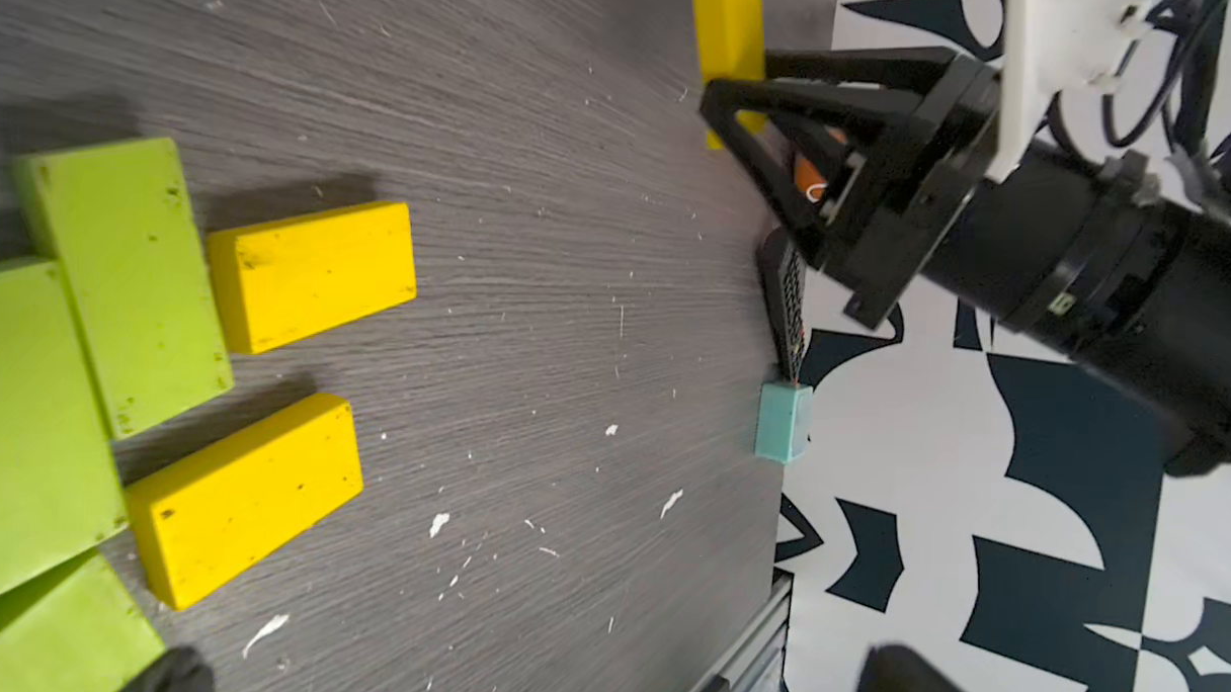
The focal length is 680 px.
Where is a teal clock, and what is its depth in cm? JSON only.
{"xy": [784, 425], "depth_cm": 59.0}
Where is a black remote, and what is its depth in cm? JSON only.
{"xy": [784, 296], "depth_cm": 56.7}
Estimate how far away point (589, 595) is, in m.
0.379
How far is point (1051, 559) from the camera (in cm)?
61.6
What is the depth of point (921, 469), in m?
0.678
